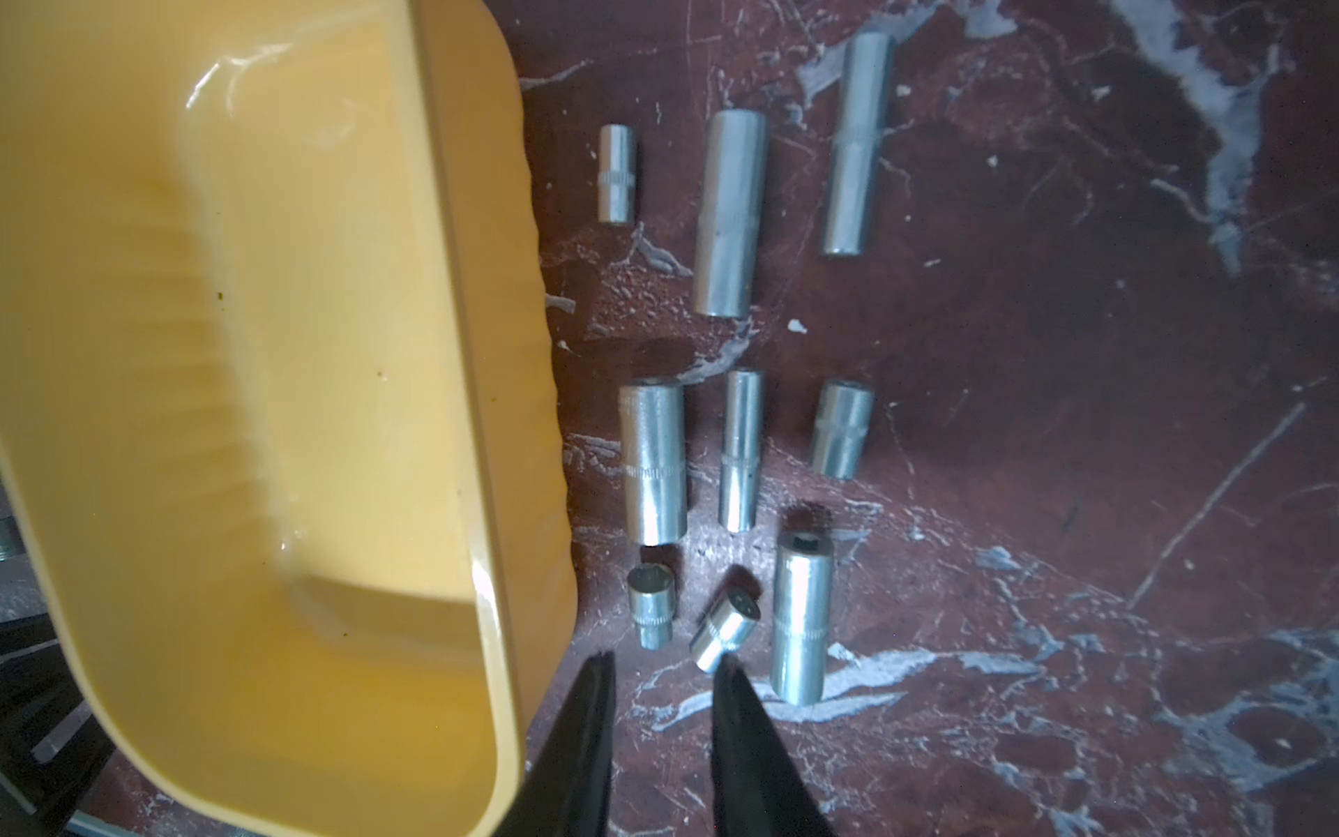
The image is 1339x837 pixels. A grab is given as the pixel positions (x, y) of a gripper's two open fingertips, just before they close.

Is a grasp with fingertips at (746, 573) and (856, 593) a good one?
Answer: Yes

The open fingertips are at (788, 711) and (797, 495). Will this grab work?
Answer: Yes

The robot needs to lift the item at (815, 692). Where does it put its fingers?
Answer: [[792, 716], [816, 492]]

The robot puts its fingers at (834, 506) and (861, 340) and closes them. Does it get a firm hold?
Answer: Yes

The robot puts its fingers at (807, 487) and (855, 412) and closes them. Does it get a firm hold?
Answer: No

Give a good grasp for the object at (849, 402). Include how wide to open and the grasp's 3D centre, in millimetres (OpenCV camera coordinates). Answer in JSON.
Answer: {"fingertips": [[785, 425], [895, 428]], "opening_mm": 31, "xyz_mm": [53, 4, 139]}

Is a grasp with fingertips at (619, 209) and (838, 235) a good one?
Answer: No

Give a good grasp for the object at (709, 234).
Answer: [[665, 219], [802, 228]]

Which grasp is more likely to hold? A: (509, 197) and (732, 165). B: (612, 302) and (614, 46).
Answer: B

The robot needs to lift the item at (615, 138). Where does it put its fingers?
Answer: [[571, 181], [673, 179]]

